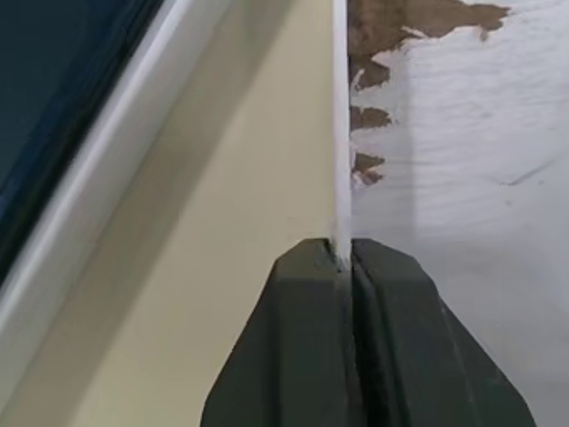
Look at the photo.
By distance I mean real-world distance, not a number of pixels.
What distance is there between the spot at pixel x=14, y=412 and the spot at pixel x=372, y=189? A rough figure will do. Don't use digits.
Eight centimetres.

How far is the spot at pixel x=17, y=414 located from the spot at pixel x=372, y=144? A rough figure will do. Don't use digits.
Eight centimetres.

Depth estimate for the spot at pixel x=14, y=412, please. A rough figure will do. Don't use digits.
Twelve centimetres.

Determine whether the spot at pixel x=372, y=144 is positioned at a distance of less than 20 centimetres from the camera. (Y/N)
Y.

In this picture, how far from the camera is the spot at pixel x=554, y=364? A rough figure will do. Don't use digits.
Eleven centimetres.

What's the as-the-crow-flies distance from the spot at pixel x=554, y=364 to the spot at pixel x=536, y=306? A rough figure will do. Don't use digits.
One centimetre.

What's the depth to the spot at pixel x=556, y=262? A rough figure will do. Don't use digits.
Eleven centimetres.

